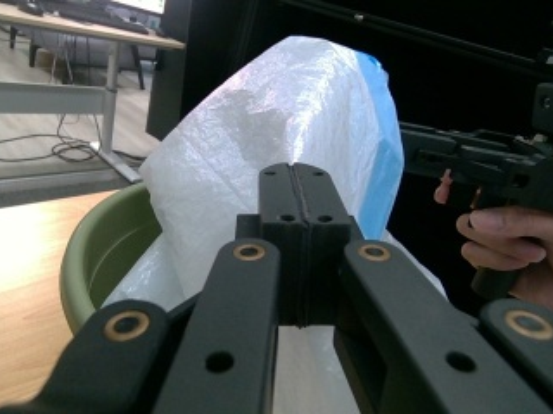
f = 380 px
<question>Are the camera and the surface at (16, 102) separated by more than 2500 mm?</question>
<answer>no</answer>
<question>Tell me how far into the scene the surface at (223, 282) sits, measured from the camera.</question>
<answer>It's 67 mm away.</answer>
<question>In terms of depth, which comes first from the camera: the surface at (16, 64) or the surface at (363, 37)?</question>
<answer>Closer: the surface at (363, 37)</answer>
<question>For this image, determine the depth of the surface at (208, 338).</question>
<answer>Looks like 54 mm.</answer>
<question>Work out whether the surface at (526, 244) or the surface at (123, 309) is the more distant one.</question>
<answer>The surface at (526, 244) lies farther out.</answer>
